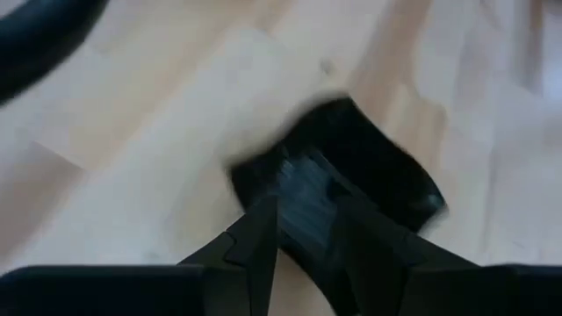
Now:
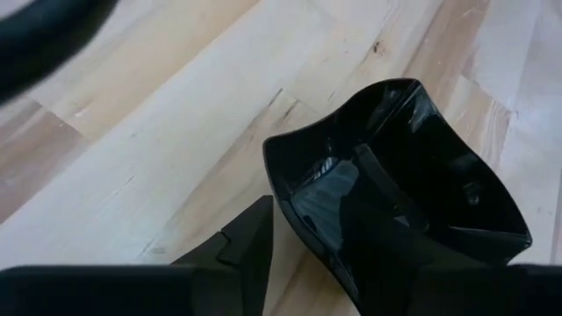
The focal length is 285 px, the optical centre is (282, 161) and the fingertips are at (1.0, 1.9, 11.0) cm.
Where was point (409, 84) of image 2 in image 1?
[345, 103]
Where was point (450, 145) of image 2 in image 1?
[384, 147]
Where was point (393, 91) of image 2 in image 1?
[332, 109]
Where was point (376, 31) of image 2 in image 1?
[326, 48]
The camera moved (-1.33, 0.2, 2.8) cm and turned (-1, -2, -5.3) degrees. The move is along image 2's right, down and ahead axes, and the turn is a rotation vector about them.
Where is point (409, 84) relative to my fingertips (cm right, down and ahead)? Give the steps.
Match in image 1: (345, 103)
Lens distortion: small
Corrected for the turn = (345, 103) rotated by (1, 2, 5.3) degrees = (361, 104)
Disparity in x = 361 - 409 = -48 px
Pixels from centre = 361 - 282 = 79 px
Depth = (focal length * move right - pixels from centre * move ahead) / disparity = (285 * (-1.33) - 79 * 2.8) / (-48) = (-379.05 - 221.2) / (-48) = -600.25 / (-48) = 12.5 cm
Right of the camera = (x - centre x) * depth / focal length = (409 - 282) * 12.5 / 285 = 5.6 cm
Down from the camera = (y - centre y) * depth / focal length = (84 - 161) * 12.5 / 285 = -3.4 cm
Offset = (right, down, depth) - fingertips = (5.6, -3.4, 12.5) - (1.0, 1.9, 11.0) = (4.6, -5.3, 1.5) cm
Would the fingertips close on that exact spot? no
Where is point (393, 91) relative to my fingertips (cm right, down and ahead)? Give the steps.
Match in image 1: (332, 109)
Lens distortion: small
Corrected for the turn = (332, 109) rotated by (1, 2, 5.3) degrees = (347, 109)
Disparity in x = 347 - 393 = -46 px
Pixels from centre = 347 - 282 = 65 px
Depth = (focal length * move right - pixels from centre * move ahead) / disparity = (285 * (-1.33) - 65 * 2.8) / (-46) = (-379.05 - 182) / (-46) = -561.05 / (-46) = 12.2 cm
Right of the camera = (x - centre x) * depth / focal length = (393 - 282) * 12.2 / 285 = 4.8 cm
Down from the camera = (y - centre y) * depth / focal length = (91 - 161) * 12.2 / 285 = -3.0 cm
Offset = (right, down, depth) - fingertips = (4.8, -3.0, 12.2) - (1.0, 1.9, 11.0) = (3.8, -4.9, 1.2) cm
Would the fingertips close on that exact spot? no
